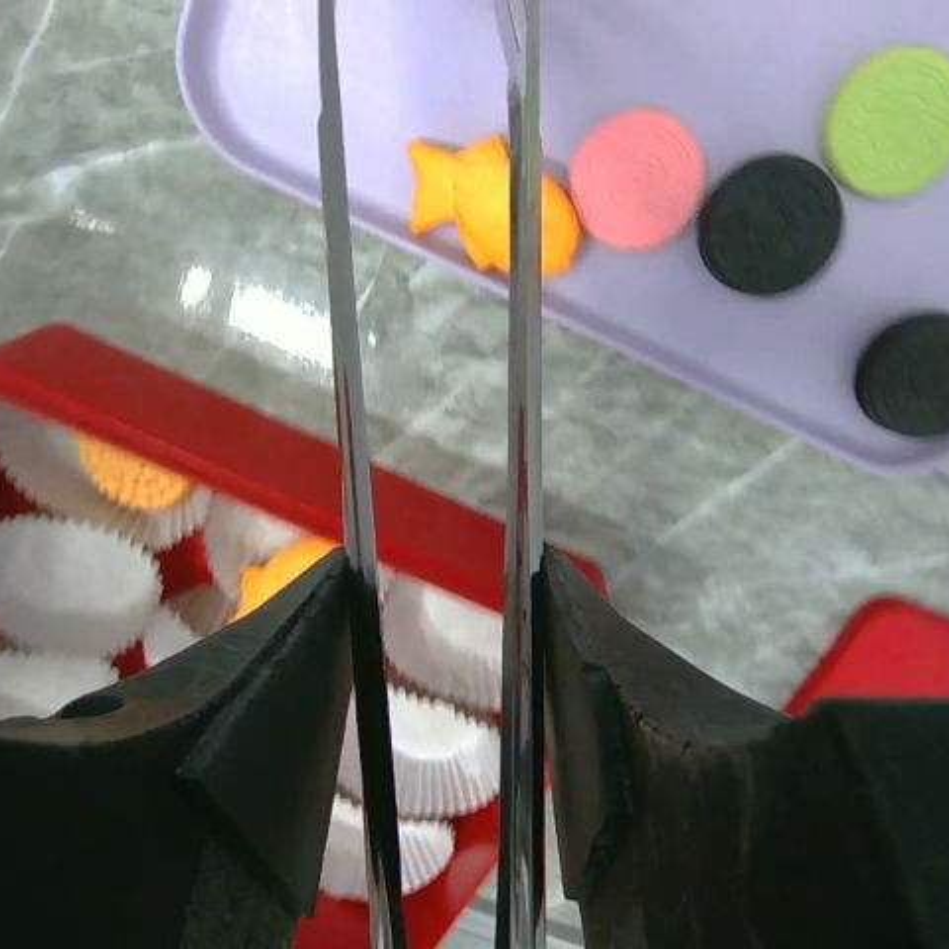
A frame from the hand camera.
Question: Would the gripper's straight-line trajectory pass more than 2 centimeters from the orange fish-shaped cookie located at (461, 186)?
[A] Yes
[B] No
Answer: [B]

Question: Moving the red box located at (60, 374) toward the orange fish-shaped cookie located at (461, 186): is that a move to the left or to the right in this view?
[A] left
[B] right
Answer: [B]

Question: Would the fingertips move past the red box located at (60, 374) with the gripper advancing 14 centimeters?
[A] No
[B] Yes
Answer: [B]

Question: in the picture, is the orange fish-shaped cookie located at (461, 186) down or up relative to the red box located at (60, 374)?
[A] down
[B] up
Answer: [B]

